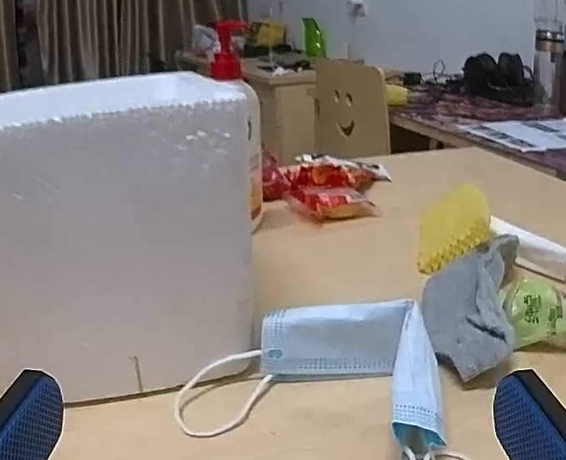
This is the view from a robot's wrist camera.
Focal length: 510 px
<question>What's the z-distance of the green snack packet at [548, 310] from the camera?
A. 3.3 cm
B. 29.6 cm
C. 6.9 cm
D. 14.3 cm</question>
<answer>B</answer>
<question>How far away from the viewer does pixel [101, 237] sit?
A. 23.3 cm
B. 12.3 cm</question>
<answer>A</answer>
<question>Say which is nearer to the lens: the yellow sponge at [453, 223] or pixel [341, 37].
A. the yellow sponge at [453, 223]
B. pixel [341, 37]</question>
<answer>A</answer>
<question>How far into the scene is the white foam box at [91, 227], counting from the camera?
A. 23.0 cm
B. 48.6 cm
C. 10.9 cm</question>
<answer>A</answer>
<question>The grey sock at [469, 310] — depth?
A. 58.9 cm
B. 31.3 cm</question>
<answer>B</answer>
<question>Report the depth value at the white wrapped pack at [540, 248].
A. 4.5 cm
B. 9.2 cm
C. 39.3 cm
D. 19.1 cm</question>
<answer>C</answer>
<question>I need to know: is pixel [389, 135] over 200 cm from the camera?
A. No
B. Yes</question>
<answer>A</answer>
